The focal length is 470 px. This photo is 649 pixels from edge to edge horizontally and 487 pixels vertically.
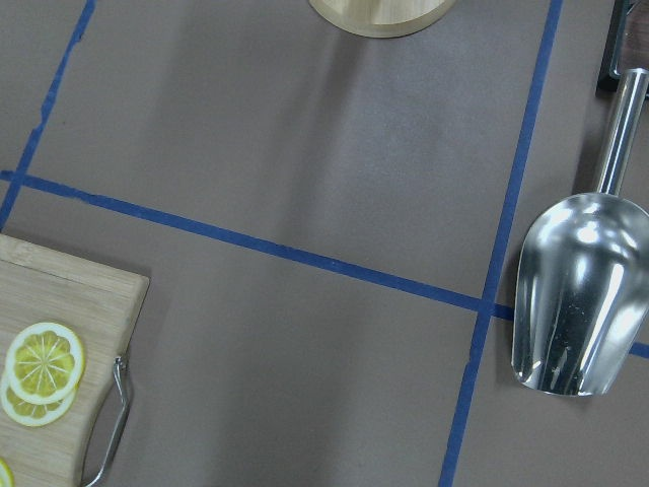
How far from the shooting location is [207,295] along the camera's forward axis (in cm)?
37.2

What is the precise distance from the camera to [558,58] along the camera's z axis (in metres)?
0.395

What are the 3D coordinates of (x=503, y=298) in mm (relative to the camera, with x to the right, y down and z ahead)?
(137, 44, 363)

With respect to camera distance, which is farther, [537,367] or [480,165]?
[480,165]

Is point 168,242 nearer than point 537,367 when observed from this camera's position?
No

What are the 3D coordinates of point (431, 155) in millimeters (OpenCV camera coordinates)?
(87, -71, 384)

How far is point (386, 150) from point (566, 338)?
0.639 ft

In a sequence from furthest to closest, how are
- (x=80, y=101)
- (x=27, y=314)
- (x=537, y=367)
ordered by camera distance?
(x=80, y=101) → (x=27, y=314) → (x=537, y=367)

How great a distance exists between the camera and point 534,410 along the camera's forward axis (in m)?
0.348

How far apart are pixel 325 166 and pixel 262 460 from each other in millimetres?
233

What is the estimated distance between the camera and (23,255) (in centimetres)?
36.9

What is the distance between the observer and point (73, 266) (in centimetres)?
36.6

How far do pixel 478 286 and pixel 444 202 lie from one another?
0.072 meters

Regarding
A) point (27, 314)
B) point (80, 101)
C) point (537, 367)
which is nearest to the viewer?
point (537, 367)

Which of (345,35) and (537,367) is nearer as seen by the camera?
(537,367)

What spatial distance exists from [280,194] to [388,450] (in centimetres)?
21.5

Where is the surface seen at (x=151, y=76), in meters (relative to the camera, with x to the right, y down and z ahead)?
(-0.151, -0.143, 0.407)

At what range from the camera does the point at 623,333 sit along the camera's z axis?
32.5 centimetres

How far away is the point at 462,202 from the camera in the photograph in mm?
377

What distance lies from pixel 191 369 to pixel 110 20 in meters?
0.314

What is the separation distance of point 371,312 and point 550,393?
13.9cm

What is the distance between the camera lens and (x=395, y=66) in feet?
1.310

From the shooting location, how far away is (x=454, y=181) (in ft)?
1.247
